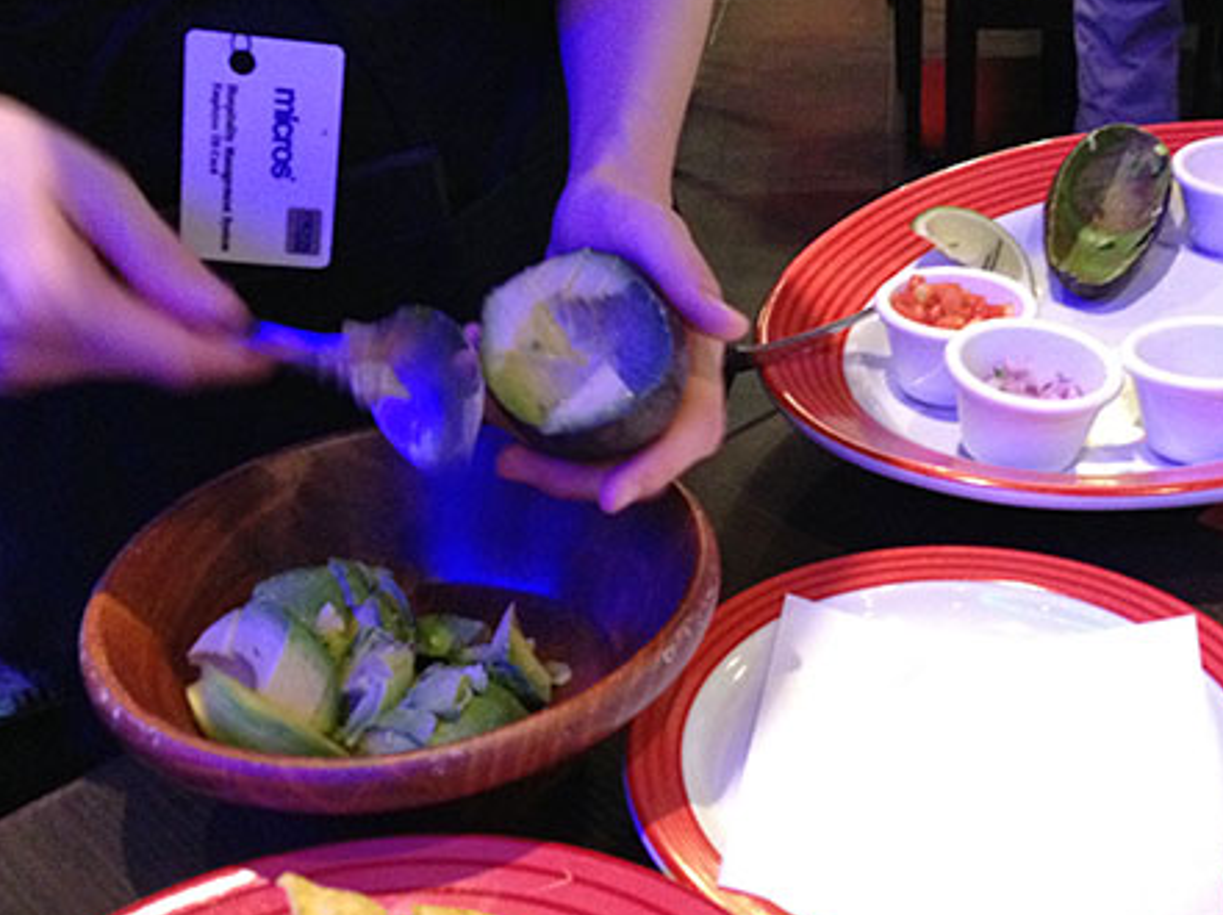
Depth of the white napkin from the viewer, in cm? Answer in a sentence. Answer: The white napkin has a depth from the camera of 68.8 centimeters.
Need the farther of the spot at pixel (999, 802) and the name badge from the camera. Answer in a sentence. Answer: Looking at the spot at pixel (999, 802) and the name badge, the one further back is the name badge.
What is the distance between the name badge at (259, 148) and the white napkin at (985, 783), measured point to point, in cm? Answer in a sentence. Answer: A string stretched from the name badge at (259, 148) to the white napkin at (985, 783) would measure 39.6 centimeters.
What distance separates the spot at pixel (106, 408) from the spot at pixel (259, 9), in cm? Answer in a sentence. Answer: Measured point to point, the spot at pixel (106, 408) and the spot at pixel (259, 9) are 19.5 centimeters apart.
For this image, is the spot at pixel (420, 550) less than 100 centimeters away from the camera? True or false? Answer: True.
